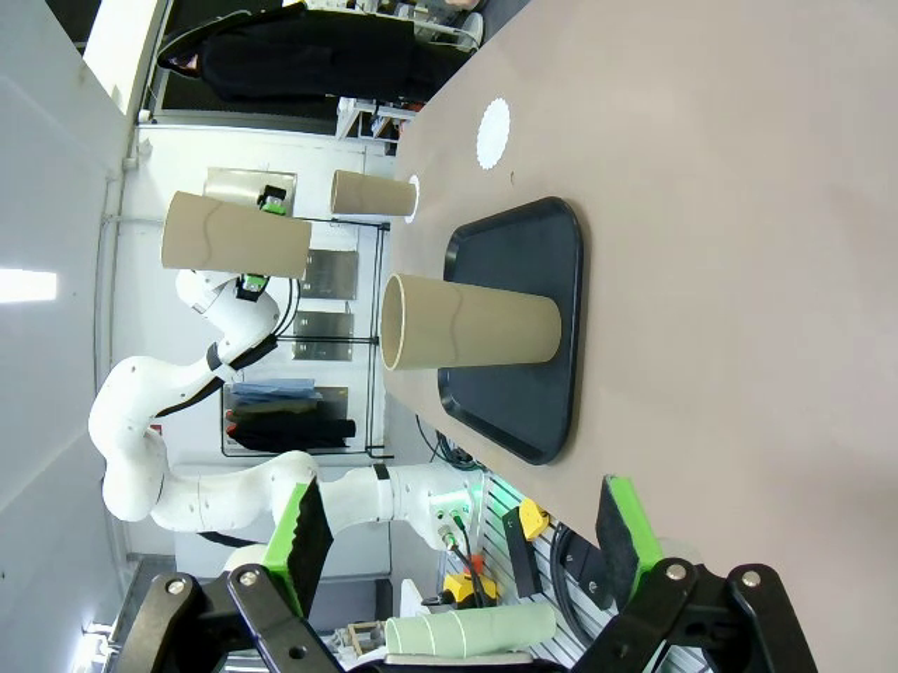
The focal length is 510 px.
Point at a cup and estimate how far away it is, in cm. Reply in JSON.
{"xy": [438, 323], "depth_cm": 42.1}
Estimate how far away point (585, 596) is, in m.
0.642
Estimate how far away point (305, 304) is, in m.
4.104
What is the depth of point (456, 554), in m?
0.925
